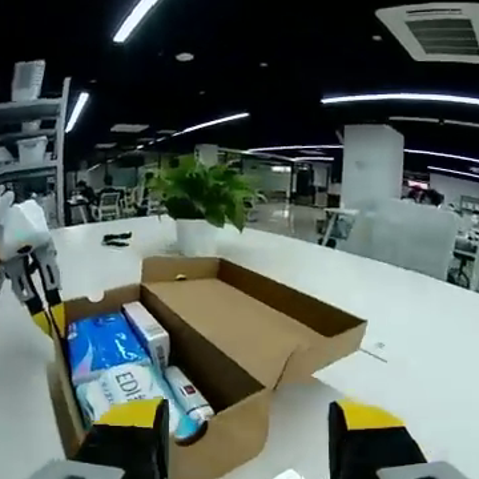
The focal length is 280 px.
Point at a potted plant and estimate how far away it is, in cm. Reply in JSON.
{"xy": [204, 197], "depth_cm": 82.0}
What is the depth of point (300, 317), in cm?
38.0
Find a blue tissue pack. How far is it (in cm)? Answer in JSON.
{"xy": [103, 341], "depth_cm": 32.0}
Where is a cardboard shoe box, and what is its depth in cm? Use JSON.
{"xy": [248, 334], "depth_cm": 31.3}
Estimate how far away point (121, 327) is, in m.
0.359
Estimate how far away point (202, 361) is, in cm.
29.3
